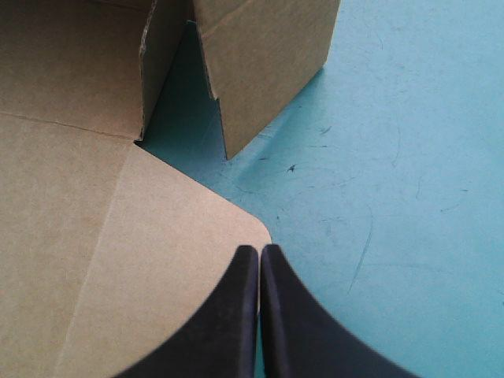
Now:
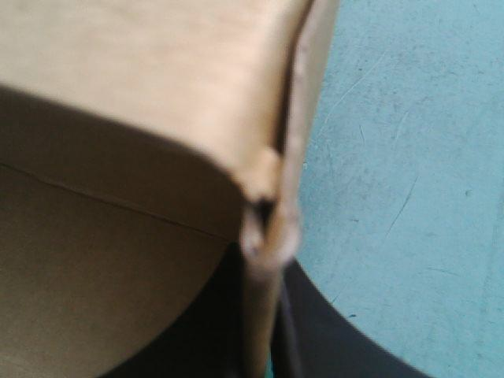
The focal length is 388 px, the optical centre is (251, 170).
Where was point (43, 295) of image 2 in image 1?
out of view
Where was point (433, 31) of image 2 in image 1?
out of view
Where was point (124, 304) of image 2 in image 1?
[45, 69]
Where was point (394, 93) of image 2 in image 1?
out of view
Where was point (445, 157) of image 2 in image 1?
out of view
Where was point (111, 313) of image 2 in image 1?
[36, 77]
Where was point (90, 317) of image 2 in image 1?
[19, 83]
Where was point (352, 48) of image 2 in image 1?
out of view
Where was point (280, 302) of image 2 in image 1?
on the gripper
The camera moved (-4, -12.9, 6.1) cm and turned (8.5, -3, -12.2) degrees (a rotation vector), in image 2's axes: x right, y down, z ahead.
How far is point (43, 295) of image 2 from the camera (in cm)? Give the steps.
Match in image 1: out of view, so can't triangulate
Depth ≈ 22.1 cm
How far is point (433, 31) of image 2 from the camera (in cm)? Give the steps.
Match in image 1: out of view, so can't triangulate
Depth ≈ 30.8 cm
